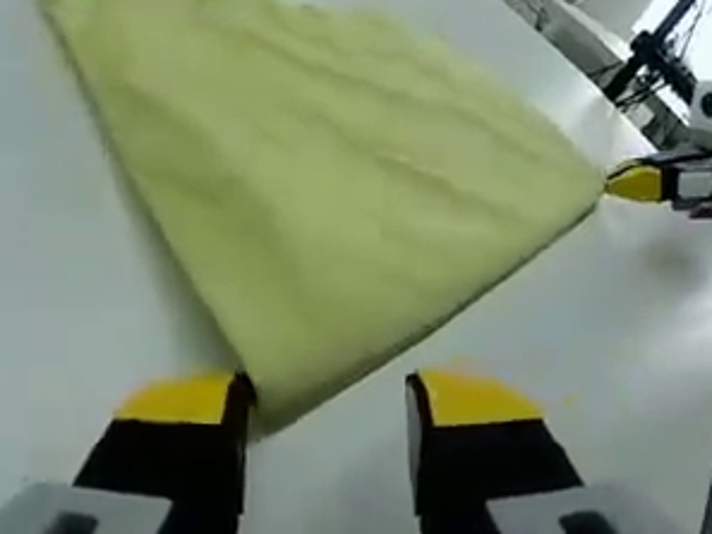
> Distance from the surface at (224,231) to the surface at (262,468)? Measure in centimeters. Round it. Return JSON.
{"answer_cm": 8}
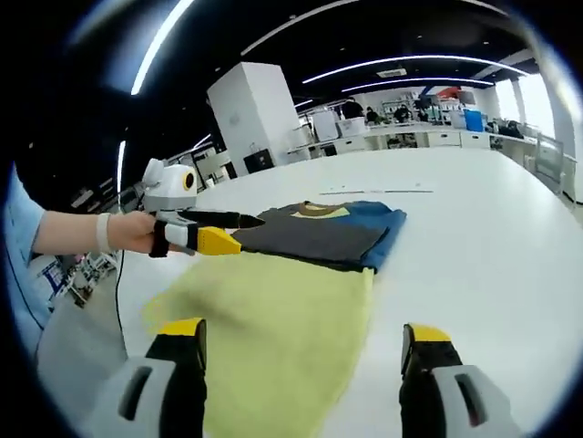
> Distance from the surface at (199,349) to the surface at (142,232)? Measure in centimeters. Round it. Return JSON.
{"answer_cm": 21}
